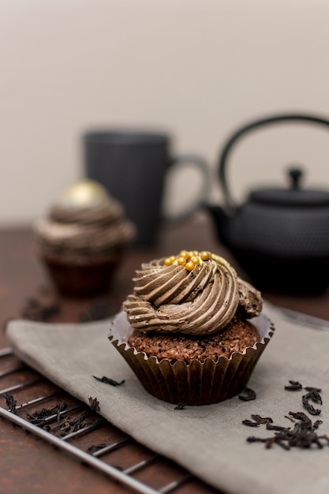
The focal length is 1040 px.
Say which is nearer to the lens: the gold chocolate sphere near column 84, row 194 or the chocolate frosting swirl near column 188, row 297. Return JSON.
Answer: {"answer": "chocolate frosting swirl"}
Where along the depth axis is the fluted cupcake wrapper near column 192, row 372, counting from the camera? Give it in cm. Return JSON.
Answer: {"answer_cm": 44.6}
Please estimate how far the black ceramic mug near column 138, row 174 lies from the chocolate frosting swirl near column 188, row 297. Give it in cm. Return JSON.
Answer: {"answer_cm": 27.3}
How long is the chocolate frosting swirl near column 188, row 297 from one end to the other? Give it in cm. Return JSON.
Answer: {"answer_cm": 6.0}
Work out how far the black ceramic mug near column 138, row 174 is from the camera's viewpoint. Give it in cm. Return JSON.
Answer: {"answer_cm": 71.8}
